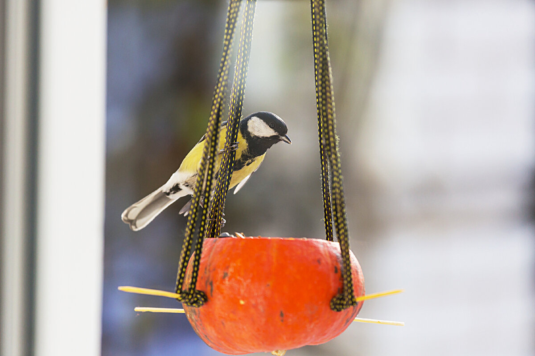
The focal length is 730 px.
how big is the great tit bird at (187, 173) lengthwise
About 0.133 m, I think.
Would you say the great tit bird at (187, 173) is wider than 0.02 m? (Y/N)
Y.
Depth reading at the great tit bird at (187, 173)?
Approximately 0.532 m.
